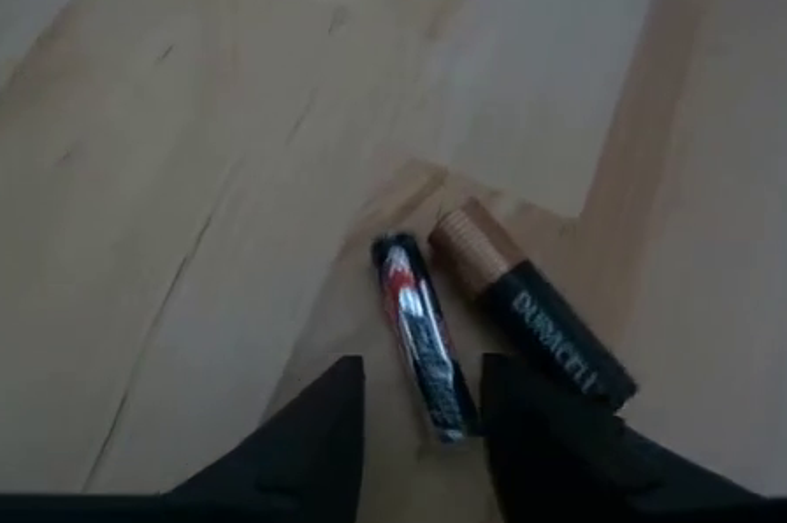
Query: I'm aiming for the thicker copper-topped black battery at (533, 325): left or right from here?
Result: right
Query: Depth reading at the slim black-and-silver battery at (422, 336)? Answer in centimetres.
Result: 11.2 cm
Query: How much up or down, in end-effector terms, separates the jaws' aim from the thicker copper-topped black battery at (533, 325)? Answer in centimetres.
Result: up by 0.9 cm
